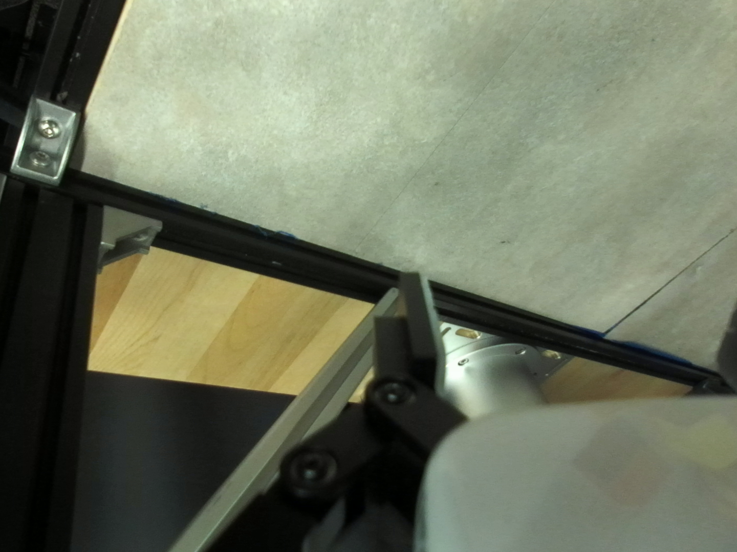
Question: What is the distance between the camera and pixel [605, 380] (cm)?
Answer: 60.0

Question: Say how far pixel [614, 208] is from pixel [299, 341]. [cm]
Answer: 25.0

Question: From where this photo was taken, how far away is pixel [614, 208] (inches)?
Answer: 15.7

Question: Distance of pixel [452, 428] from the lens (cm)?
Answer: 8.8

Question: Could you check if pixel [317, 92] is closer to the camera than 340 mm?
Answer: yep

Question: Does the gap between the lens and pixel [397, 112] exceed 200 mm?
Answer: yep

